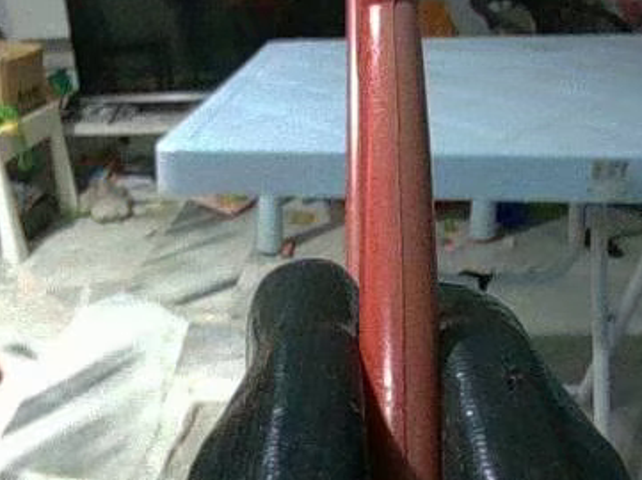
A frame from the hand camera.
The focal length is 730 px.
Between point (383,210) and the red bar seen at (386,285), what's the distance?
around 1.1 centimeters
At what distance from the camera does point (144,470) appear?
around 131.5 centimeters
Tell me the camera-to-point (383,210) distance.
around 8.3 centimeters
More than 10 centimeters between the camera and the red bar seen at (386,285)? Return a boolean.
false
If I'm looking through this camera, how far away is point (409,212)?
around 8.2 centimeters
